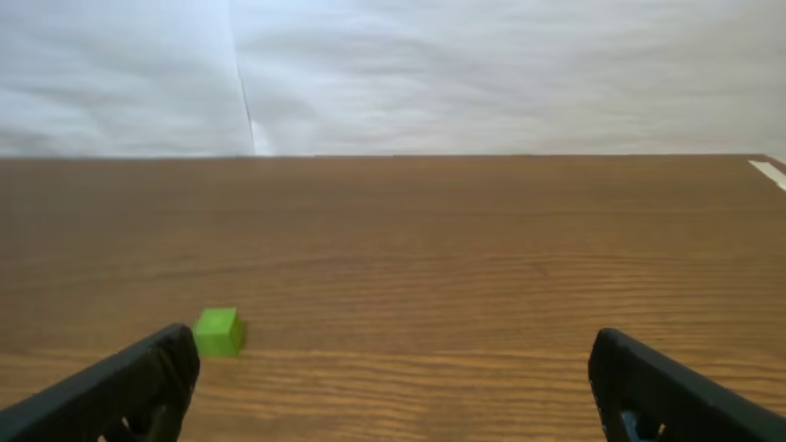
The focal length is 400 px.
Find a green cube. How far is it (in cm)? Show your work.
Position in the image: (219, 325)
Edge pixels: (217, 308), (217, 355)
Size in pixels = 355 − 308 = 47 px
Physical size ≈ 3.5 cm
Distance from the camera = focal length × physical size ÷ size in pixels = 400 × 3.5 ÷ 47 = 29.8 cm
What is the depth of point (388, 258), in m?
0.407
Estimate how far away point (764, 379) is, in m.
0.284
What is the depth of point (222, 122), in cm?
60.4
